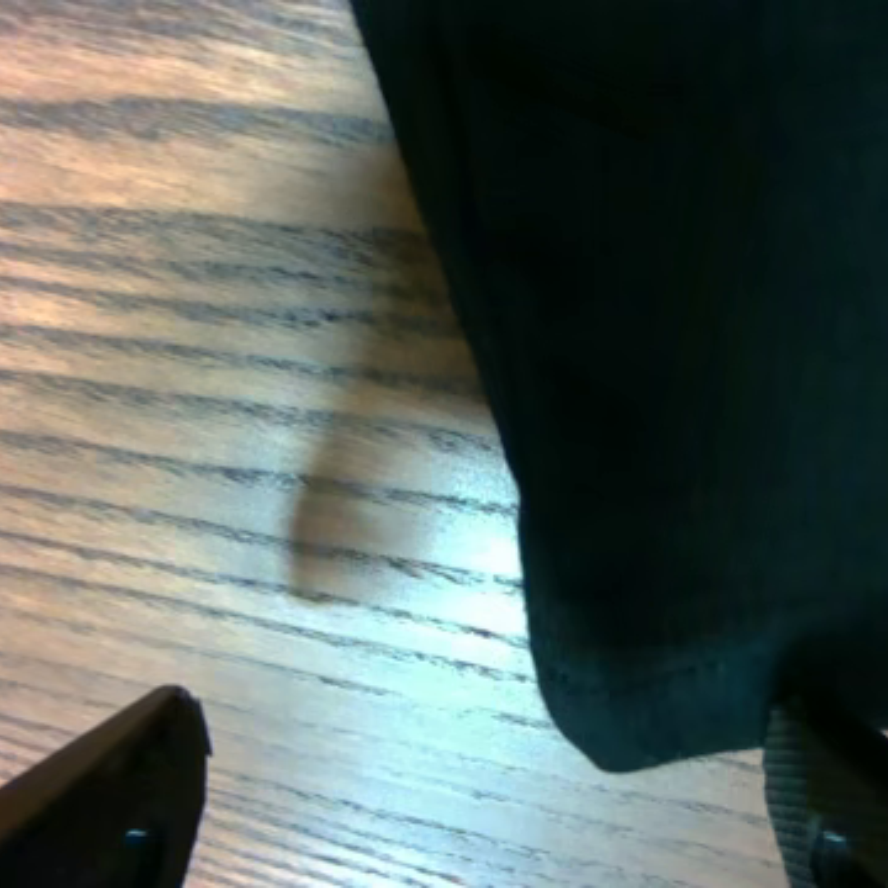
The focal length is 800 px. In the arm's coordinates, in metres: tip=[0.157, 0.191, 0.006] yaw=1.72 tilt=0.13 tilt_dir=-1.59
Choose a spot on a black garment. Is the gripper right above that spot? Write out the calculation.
Black garment: at (854, 235)
Where the gripper would land: (498, 643)
Offset right in the picture ≈ 0.036 m
Offset up in the picture ≈ 0.057 m
Picture right, in the arm's axes = (cos(yaw), sin(yaw)) = (cos(1.72), sin(1.72)) = (-0.149, 0.989)
Picture up, in the arm's axes = (-sin(yaw), cos(yaw)) = (-0.989, -0.149)
Move = offset right × picture right + offset up × picture up = 0.036 × (-0.149, 0.989) + 0.057 × (-0.989, -0.149) = (-0.062, 0.027) m
Goal = tip + move = (0.157, 0.191) + (-0.062, 0.027) = (0.095, 0.218) m
Distance to move = √((-0.062)² + 0.027²) = 0.068 m
Lined up (within 0.02 m)? 0.068 ≥ 0.02, so no
